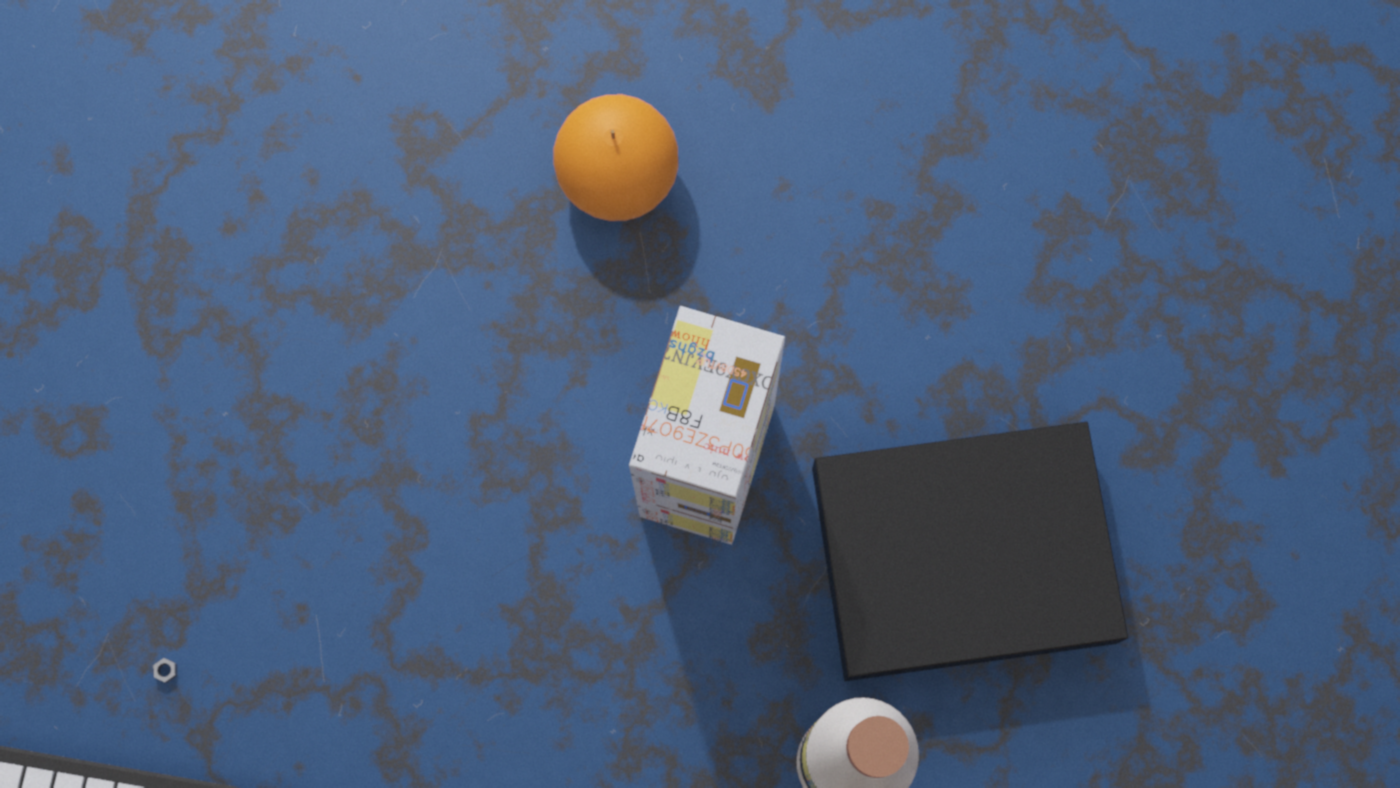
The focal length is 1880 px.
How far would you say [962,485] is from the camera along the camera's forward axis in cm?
115.8

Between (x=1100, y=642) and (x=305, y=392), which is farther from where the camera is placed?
(x=305, y=392)

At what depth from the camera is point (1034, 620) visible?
1.139 meters

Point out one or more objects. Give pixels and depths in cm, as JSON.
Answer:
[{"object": "nut", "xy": [170, 675], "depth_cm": 116.3}, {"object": "box", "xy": [706, 424], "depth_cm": 102.8}]

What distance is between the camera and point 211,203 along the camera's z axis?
1.240 metres

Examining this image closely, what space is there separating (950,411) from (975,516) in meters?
0.083

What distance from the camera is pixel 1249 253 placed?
1.229 meters

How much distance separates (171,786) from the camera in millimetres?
1141

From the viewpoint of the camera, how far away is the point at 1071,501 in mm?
1155

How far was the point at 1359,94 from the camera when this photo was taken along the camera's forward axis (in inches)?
49.38

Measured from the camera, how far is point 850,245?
1232 millimetres

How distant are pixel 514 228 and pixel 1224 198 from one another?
1.536 feet

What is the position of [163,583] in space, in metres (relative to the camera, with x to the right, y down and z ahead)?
(-0.338, 0.119, 1.183)

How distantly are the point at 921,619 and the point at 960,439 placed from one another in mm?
115

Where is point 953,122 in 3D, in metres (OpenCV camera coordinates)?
(0.169, -0.181, 1.251)

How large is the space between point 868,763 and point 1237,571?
366 mm
